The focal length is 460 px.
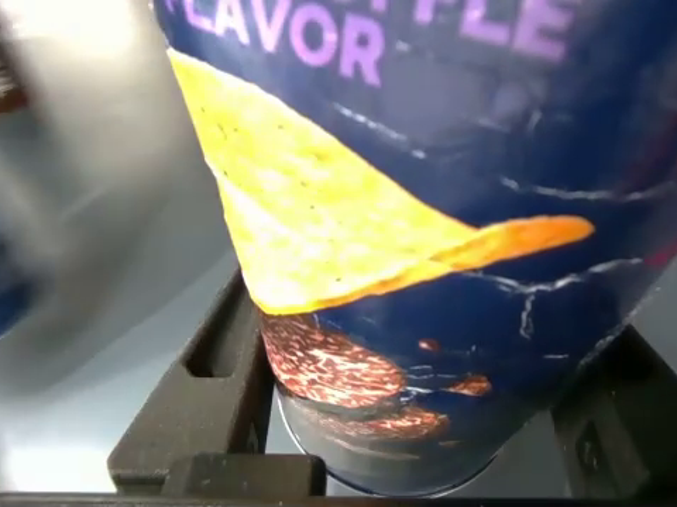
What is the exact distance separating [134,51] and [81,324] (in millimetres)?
220

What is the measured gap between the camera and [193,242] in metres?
0.248

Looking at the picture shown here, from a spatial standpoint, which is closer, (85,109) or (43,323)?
(43,323)

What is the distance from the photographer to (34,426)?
0.645 feet

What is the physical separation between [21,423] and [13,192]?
136 mm

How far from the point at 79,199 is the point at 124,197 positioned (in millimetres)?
24

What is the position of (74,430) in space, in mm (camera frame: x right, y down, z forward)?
(-108, 73, 196)

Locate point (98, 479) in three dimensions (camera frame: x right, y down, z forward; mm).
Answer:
(-93, 88, 184)

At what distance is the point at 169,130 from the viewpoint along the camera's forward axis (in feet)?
0.969

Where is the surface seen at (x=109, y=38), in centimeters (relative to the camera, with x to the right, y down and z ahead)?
(-17.0, -16.1, 35.4)

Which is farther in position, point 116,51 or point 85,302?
point 116,51

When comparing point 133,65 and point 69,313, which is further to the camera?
point 133,65

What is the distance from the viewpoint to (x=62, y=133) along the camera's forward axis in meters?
0.295

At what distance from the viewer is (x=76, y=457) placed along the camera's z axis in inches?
7.47

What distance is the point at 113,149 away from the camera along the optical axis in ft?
0.939

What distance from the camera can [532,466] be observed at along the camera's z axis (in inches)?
7.28

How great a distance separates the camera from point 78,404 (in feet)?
0.661

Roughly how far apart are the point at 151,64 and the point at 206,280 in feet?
0.626

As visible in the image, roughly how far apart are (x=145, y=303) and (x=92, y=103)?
0.162 metres

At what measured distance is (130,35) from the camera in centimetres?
35.7

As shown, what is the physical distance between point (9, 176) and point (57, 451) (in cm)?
16.7
